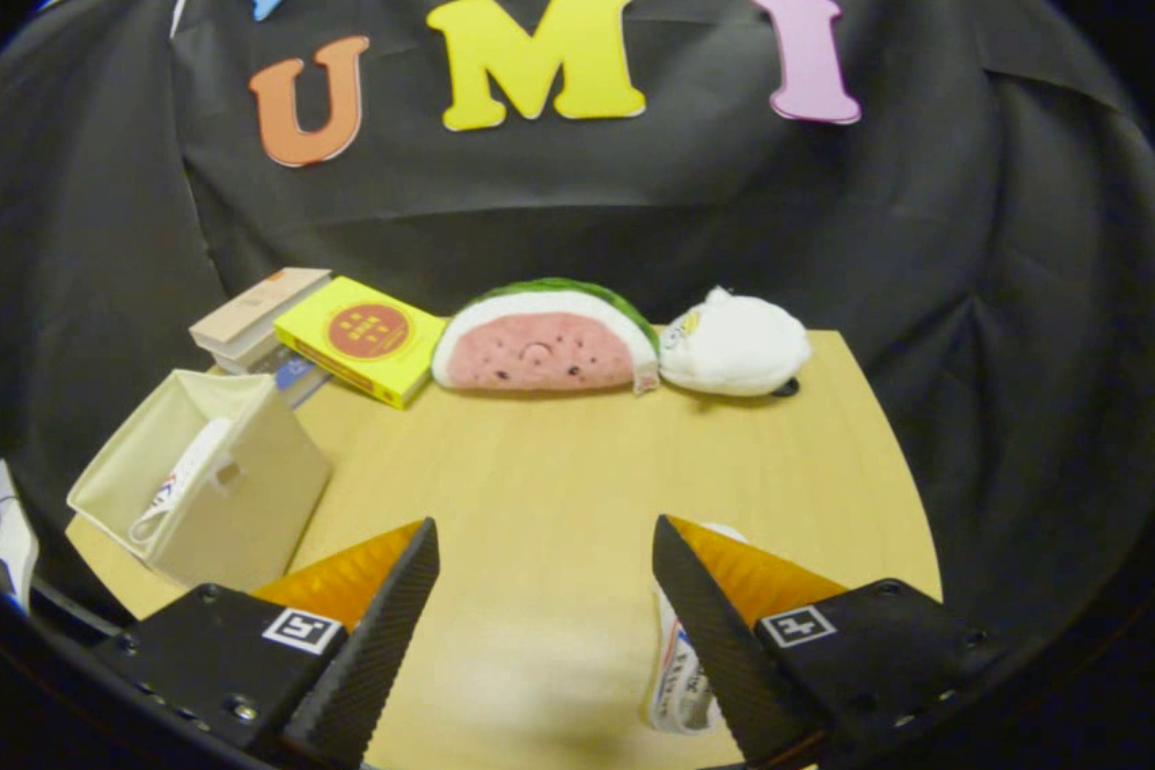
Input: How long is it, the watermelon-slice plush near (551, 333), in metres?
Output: ~0.273 m
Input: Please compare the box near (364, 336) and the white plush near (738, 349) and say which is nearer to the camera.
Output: the white plush
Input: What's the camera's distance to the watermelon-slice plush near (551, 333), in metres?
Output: ~0.532 m
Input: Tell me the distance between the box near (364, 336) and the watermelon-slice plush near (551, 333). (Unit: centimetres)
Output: ~29.0 cm
